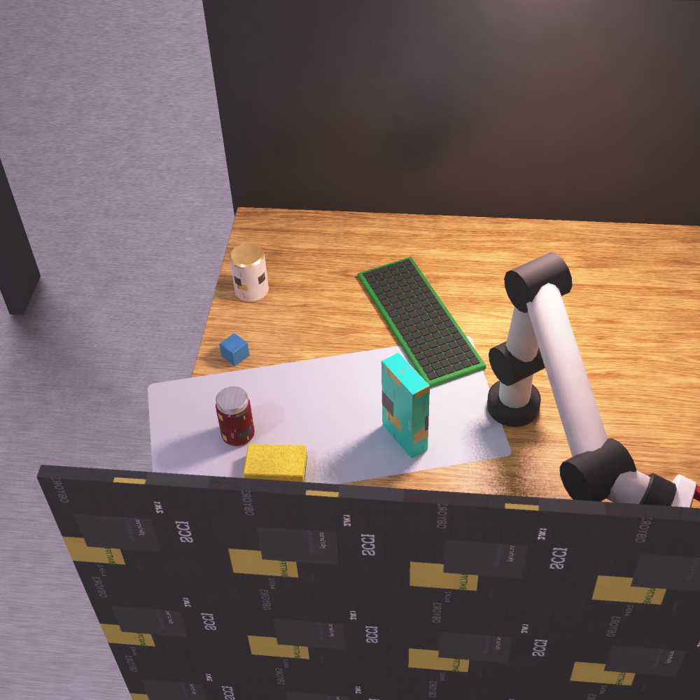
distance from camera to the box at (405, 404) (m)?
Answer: approx. 1.89 m
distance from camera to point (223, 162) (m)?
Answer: approx. 3.62 m
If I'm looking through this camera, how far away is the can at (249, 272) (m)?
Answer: approx. 2.22 m
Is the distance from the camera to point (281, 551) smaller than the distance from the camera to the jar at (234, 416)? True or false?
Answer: true
